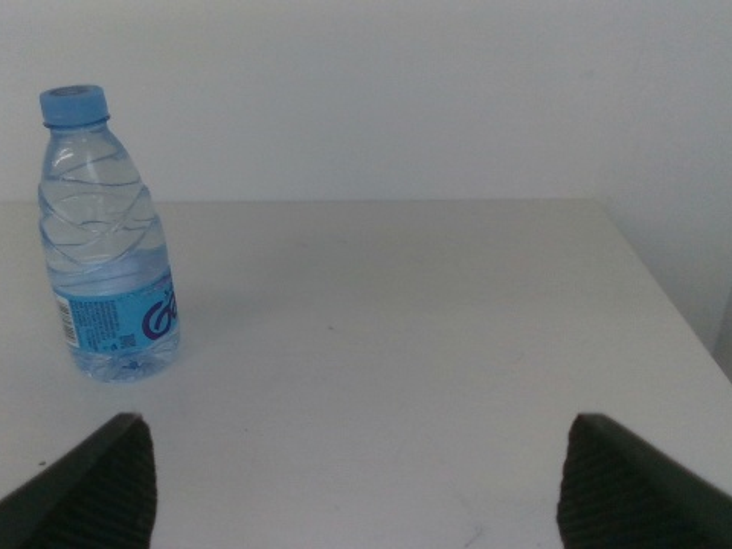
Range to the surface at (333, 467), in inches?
13.3

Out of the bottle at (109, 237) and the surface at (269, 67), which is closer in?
bottle at (109, 237)

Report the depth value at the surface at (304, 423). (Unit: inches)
14.5

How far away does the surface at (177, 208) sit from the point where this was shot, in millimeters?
630

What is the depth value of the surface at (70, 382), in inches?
15.7

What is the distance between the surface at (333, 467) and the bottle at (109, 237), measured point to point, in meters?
0.166

